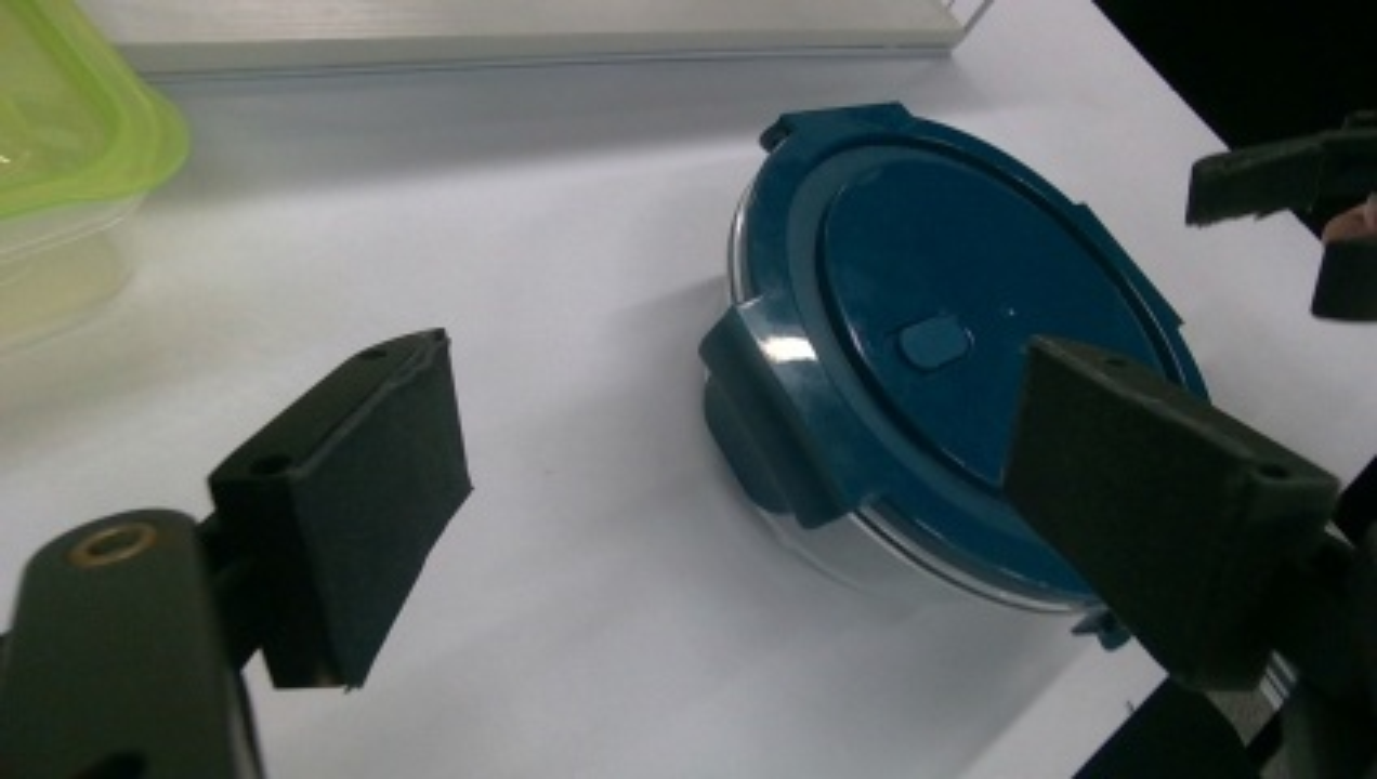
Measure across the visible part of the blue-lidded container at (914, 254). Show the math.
Physical size ≈ 14.0 cm
Opposite edges: (830, 566), (1032, 169)
Size in the image = √((1032 - 830)² + (566 - 169)²) = 445 px
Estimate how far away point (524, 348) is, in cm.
20.6
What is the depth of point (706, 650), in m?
0.18
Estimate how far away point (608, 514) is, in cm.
19.1
